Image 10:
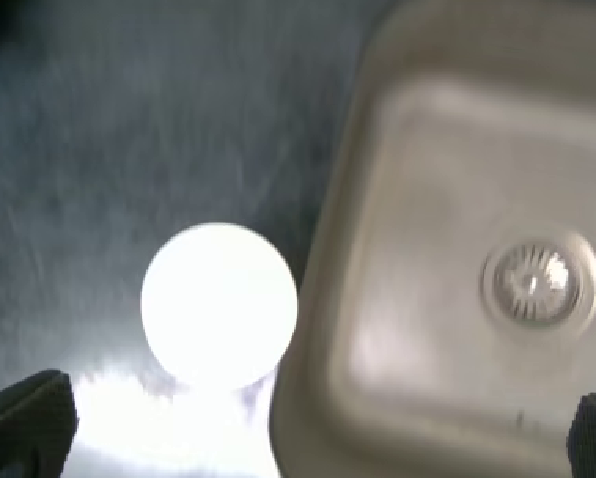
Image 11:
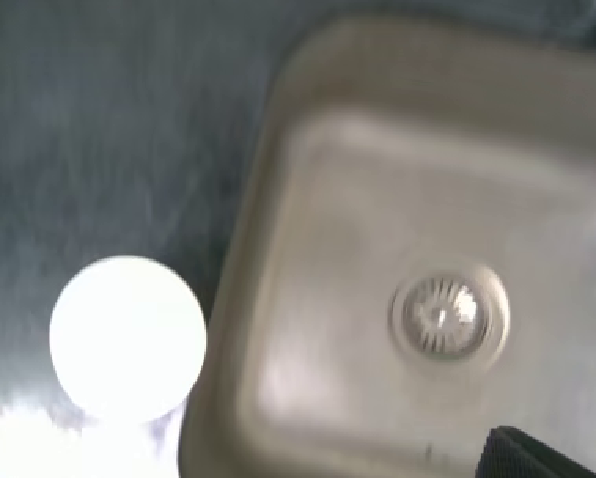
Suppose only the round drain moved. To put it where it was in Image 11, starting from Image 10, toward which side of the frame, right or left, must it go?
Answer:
Left
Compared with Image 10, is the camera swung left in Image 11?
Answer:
No
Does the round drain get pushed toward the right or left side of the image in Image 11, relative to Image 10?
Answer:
Left
